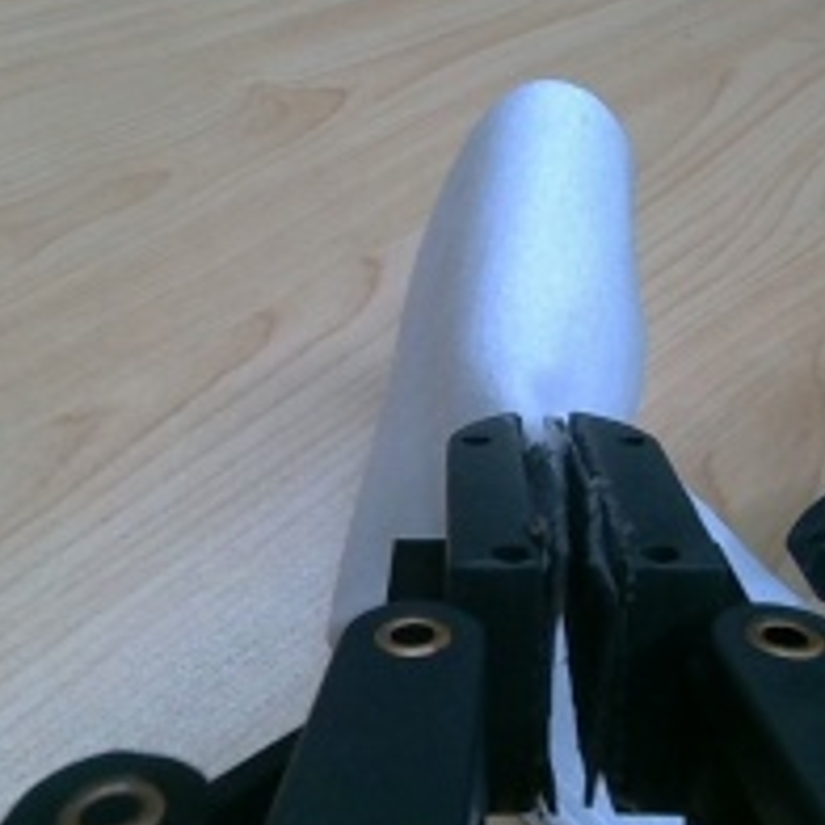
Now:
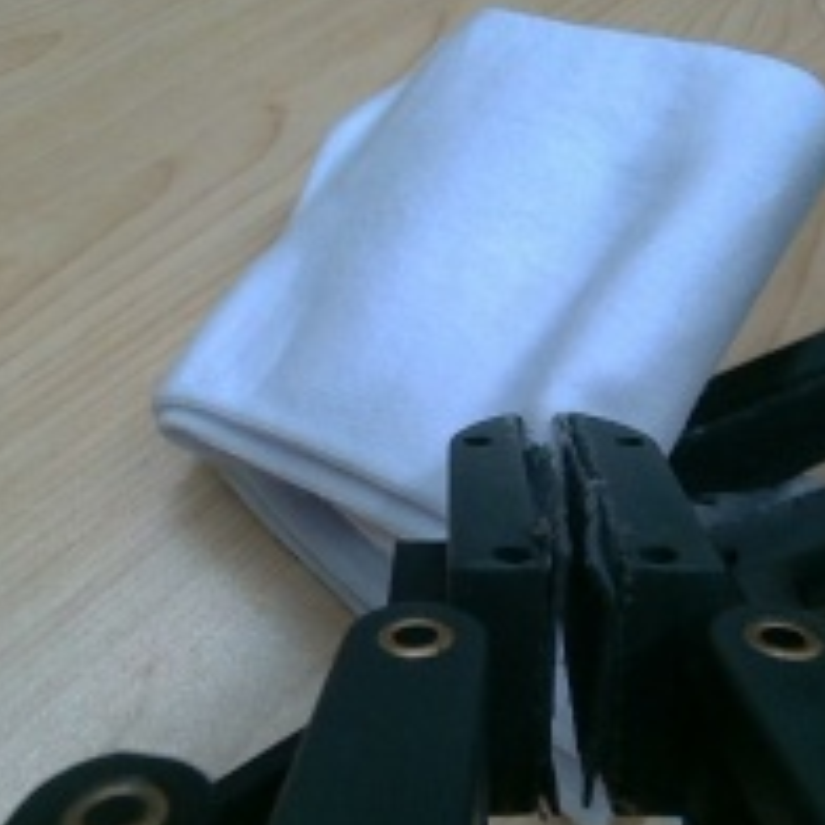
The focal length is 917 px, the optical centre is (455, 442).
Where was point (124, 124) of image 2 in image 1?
[228, 271]
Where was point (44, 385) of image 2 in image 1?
[146, 545]
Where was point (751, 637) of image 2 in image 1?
on the gripper
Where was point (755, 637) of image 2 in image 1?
on the gripper
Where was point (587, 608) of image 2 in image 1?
on the gripper
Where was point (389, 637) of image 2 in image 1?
on the gripper
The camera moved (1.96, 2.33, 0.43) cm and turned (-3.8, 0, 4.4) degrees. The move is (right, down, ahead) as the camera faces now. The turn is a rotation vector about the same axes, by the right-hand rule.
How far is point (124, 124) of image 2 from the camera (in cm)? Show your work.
In image 1: (228, 271)
Lens distortion: small
Without the rotation = (228, 271) rotated by (3.8, 0, -4.4) degrees = (210, 226)
Parallax in y = 226 − 124 = 102 px
Pixels from centre = 226 − 442 = -216 px
Depth = (focal length × move down − pixels from centre × move ahead) ÷ parallax = (917 × 2.33 − (-216) × 0.43) ÷ 102 = (2136.61 − (-92.88)) ÷ 102 = 2229.49 ÷ 102 = 21.9 cm
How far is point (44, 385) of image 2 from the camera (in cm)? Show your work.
In image 1: (146, 545)
Lens distortion: small
Without the rotation = (146, 545) rotated by (3.8, 0, -4.4) degrees = (154, 507)
Parallax in y = 507 − 385 = 122 px
Pixels from centre = 507 − 442 = 65 px
Depth = (focal length × move down − pixels from centre × move ahead) ÷ parallax = (917 × 2.33 − 65 × 0.43) ÷ 122 = (2136.61 − 27.95) ÷ 122 = 2108.66 ÷ 122 = 17.3 cm
